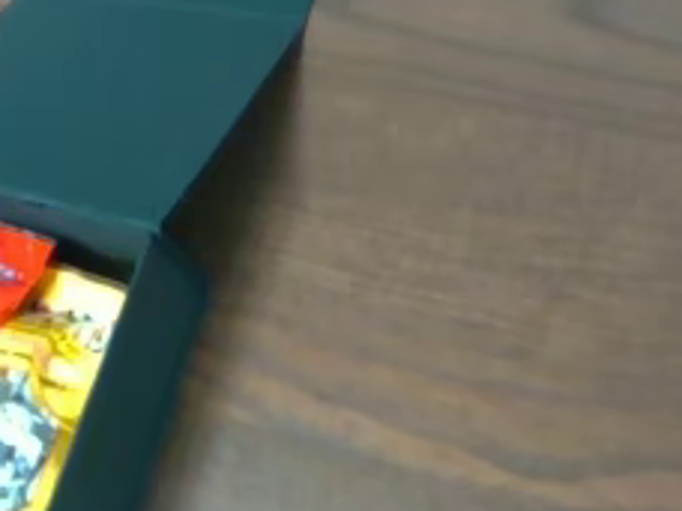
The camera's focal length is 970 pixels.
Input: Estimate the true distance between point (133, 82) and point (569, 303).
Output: I get 10.0 in.
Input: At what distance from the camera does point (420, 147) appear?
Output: I'd estimate 20.8 in.
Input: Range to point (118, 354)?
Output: Roughly 17.5 in from the viewpoint.
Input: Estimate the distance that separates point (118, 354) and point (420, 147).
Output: Somewhere around 7.7 in.
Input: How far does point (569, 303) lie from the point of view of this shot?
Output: It's roughly 19.1 in from the lens.
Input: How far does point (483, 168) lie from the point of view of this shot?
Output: 20.3 in, roughly.
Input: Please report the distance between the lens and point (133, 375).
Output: 18.2 in from the camera.
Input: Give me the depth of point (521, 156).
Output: That's 20.3 in.
